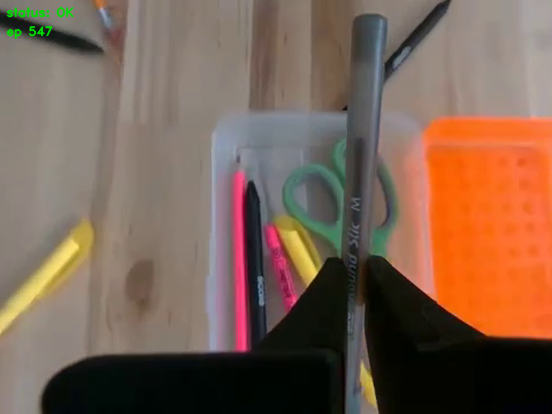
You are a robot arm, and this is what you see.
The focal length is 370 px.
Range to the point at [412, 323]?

6.2cm

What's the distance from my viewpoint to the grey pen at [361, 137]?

9.1cm

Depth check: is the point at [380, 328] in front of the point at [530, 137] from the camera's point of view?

yes

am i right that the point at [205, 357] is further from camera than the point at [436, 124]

no

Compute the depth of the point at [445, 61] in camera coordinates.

28.3cm

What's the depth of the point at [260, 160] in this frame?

25.6cm

